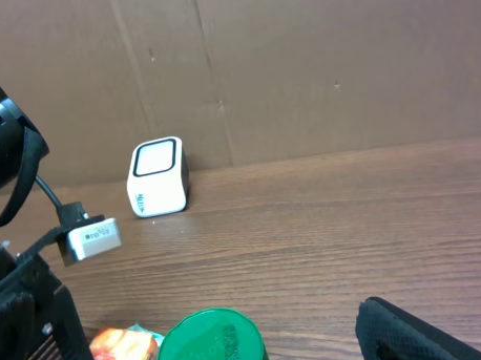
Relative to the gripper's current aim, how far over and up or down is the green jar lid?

0.9 cm to the right, 10.0 cm down

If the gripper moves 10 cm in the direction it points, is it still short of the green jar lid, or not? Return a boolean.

False

